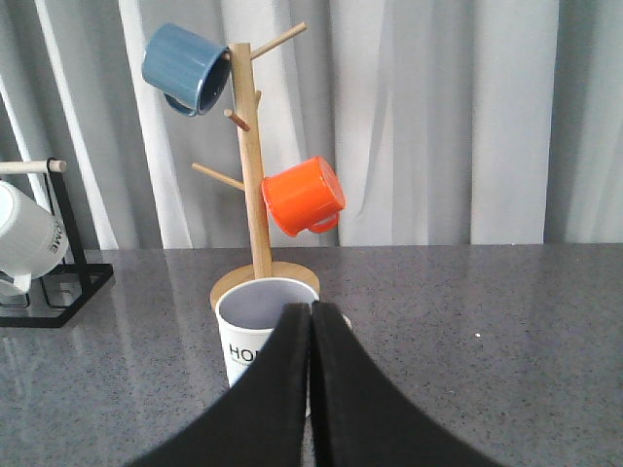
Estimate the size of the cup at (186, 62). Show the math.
Actual span ≈ 8.2 cm
Edge pixels: (169, 104), (198, 36)
Span in the image = sqrt((198 - 169)^2 + (104 - 36)^2) = 74 px
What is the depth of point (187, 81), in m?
0.48
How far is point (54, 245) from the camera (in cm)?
54.5
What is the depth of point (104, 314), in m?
0.57
